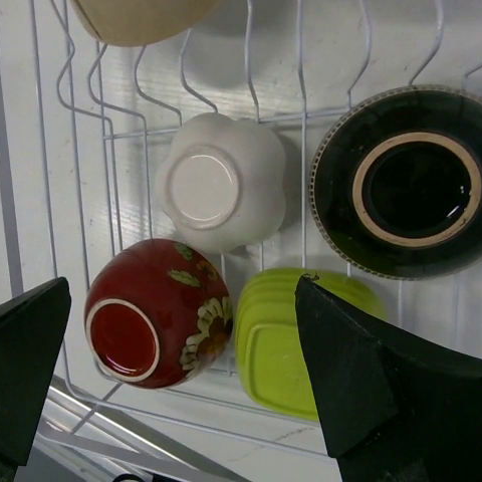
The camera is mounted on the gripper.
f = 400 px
How much is the width of the red bowl at x=159, y=321? No need to be exact.
104 millimeters.
What's the 3D distance the red bowl at x=159, y=321 to the yellow-green bowl at x=270, y=362? No need to be exact.
74 millimeters.
